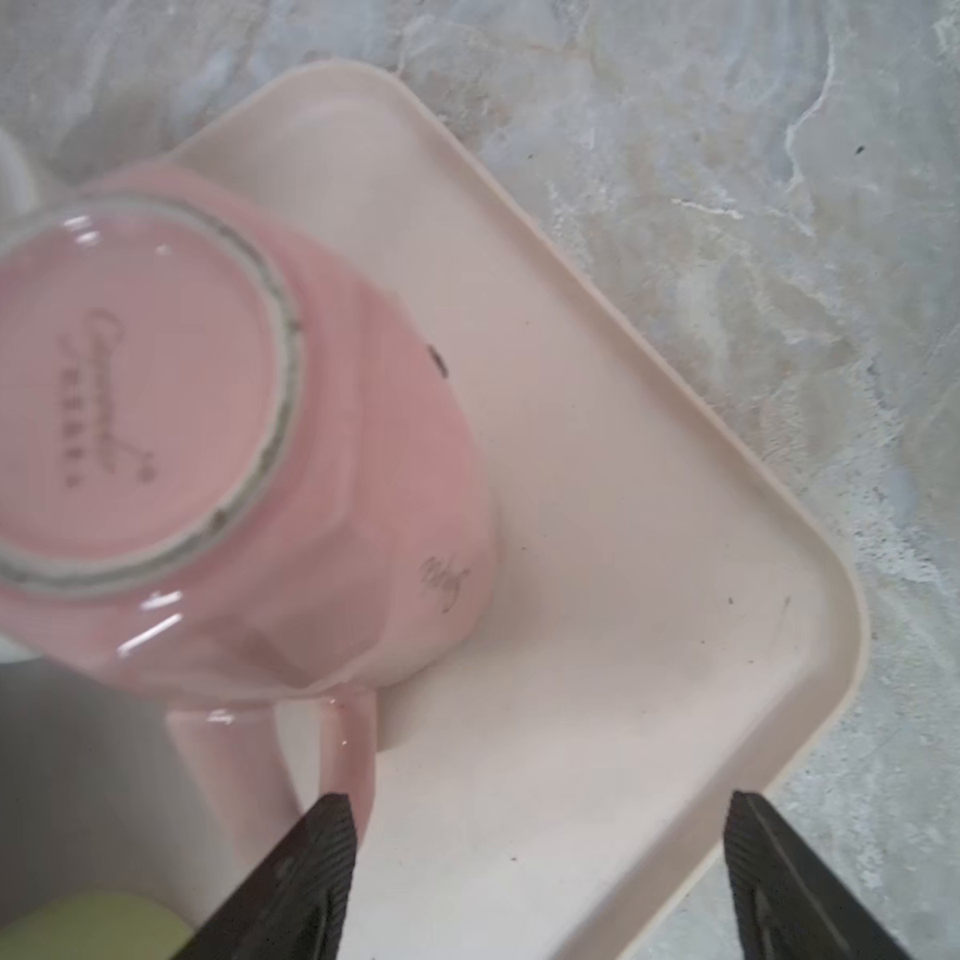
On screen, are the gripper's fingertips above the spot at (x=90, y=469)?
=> No.
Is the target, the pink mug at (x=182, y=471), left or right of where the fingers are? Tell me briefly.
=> For alignment with the pink mug at (x=182, y=471), the direction of travel is left.
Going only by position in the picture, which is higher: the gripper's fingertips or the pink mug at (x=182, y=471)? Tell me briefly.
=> In the picture, the pink mug at (x=182, y=471) appears higher than the gripper's fingertips.
